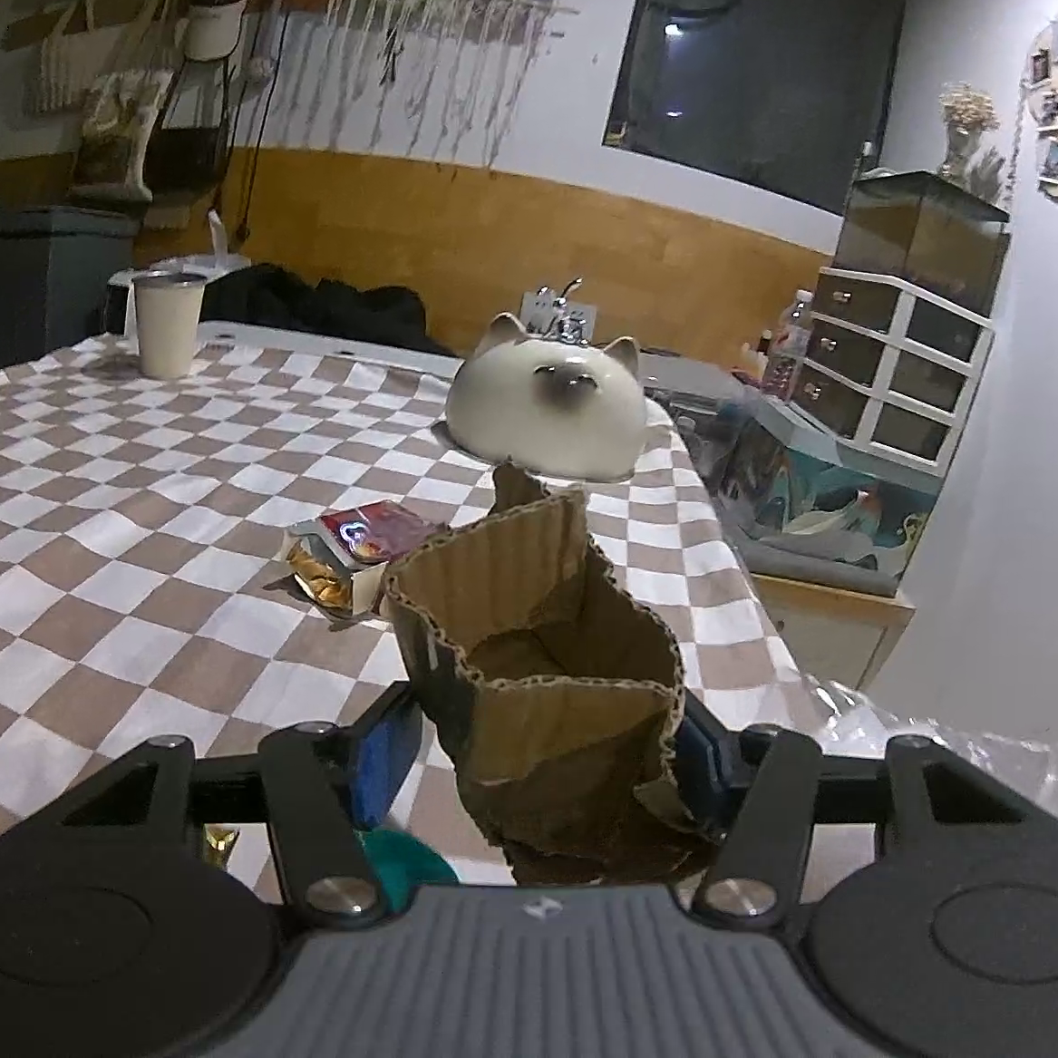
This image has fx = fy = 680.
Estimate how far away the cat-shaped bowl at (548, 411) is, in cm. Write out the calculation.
True span: about 17.2 cm
Edge pixels: (454, 379), (646, 422)
Apparent span = sqrt((646 - 454)^2 + (422 - 379)^2) = 197 px
Distance from the camera = focal length * true span / apparent span = 680 * 17.2 / 197 = 59.4 cm
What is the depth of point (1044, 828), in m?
0.060
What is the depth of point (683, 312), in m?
1.496
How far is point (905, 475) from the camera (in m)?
1.061
